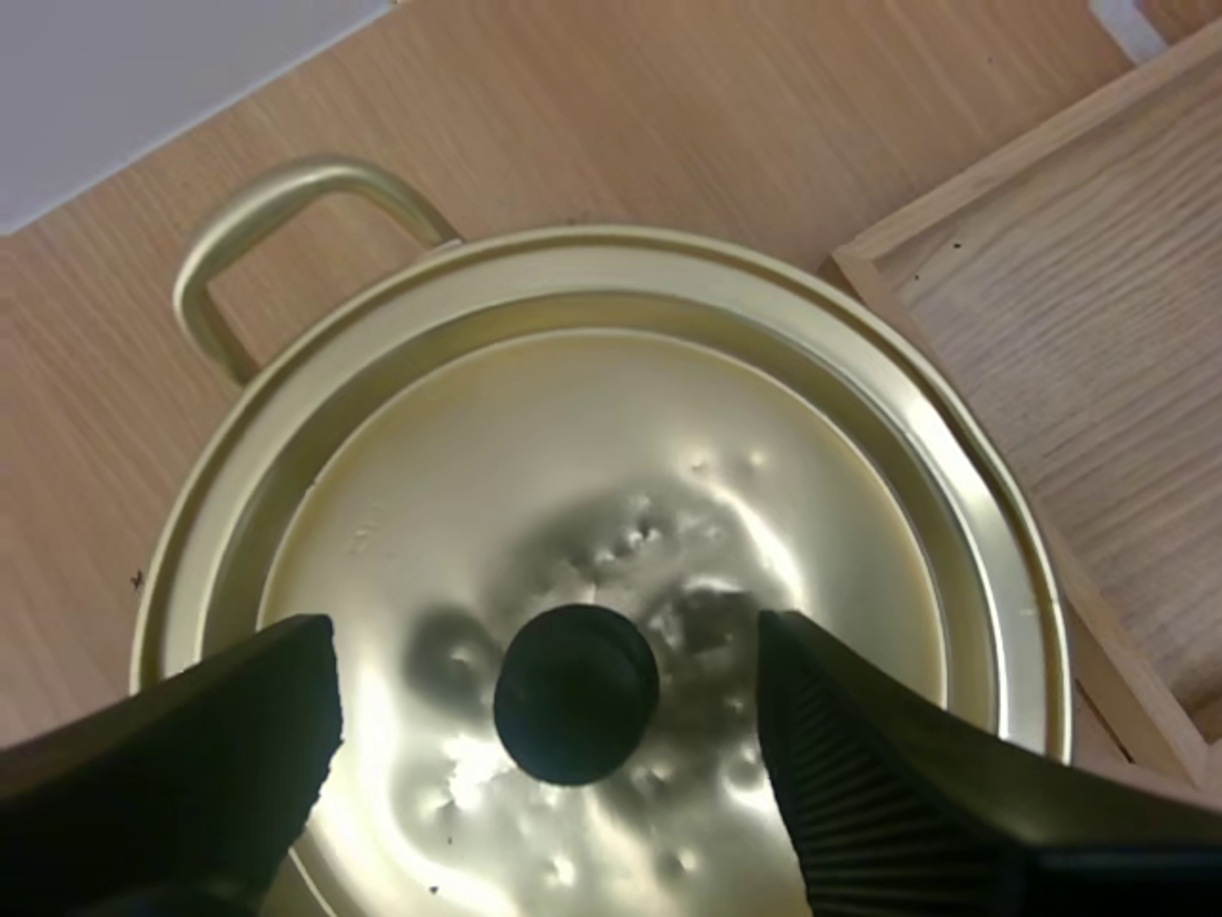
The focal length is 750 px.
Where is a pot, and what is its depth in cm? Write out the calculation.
Pixel: (652, 425)
Endpoints: (173, 516), (1061, 617)
Size in pixels = √((1061 - 173)² + (617 - 516)²) = 894 px
True size ≈ 16.5 cm
Depth = focal length × true size / size in pixels = 750 × 16.5 / 894 = 13.8 cm
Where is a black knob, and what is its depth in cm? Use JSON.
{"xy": [575, 705], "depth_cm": 10.8}
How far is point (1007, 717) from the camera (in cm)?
13.2
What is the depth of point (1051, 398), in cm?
20.5
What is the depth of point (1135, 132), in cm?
21.3
